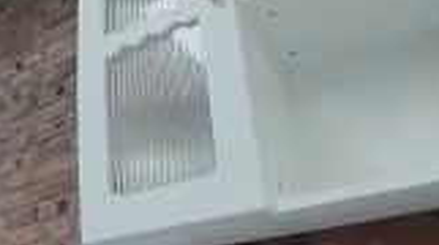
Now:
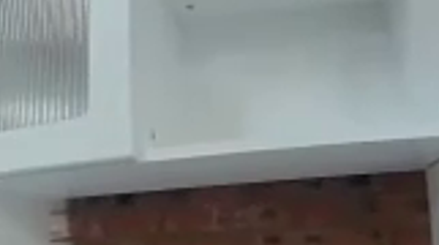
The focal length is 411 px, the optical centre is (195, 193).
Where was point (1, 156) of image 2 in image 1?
[136, 217]
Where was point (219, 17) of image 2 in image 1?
[322, 59]
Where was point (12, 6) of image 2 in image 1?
[127, 74]
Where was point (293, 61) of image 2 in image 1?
[402, 92]
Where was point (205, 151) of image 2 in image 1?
[338, 196]
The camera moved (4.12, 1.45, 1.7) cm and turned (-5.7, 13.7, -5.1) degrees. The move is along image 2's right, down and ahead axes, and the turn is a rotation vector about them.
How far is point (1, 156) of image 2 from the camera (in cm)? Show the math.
In image 1: (136, 217)
Lens distortion: too large to triangulate
Depth ≈ 53.7 cm
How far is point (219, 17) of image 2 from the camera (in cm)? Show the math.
In image 1: (322, 59)
Lens distortion: too large to triangulate
Depth ≈ 76.0 cm
